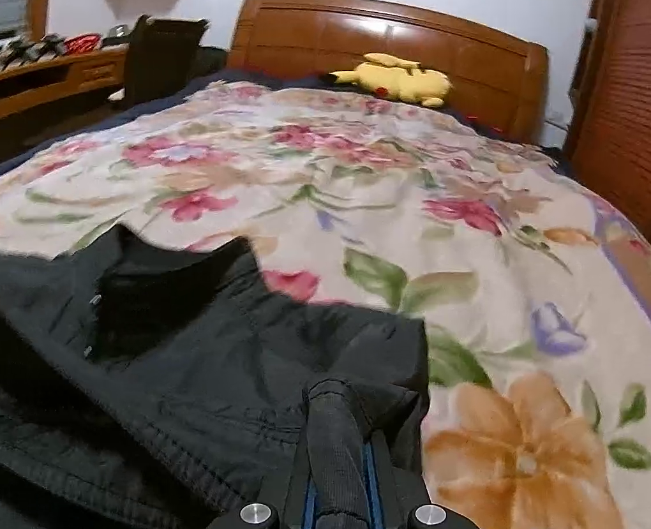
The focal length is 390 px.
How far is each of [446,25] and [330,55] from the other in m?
0.567

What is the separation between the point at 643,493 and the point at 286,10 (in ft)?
6.719

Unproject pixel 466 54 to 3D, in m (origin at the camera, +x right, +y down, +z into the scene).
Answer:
(0.637, -1.016, 1.626)

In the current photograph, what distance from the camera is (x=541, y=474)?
0.555 ft

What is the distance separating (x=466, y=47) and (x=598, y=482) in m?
1.924

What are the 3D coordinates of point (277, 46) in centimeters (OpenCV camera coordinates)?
(-23.0, -104.0, 168.7)

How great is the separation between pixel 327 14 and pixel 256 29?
33.6 centimetres

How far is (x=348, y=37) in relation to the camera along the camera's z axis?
1.654m

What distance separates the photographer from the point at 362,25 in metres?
1.636

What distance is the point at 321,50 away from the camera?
167.9 centimetres

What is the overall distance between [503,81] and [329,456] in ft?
6.573

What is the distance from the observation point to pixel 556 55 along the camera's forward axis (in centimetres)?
157.1

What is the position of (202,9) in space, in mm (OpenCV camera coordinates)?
(-624, -1329, 1683)

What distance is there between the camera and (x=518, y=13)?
1523mm

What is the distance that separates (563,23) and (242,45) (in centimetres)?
157.9

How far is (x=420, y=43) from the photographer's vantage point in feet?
5.359

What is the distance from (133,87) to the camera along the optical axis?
4.174 feet

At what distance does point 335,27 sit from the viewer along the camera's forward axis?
1.647m
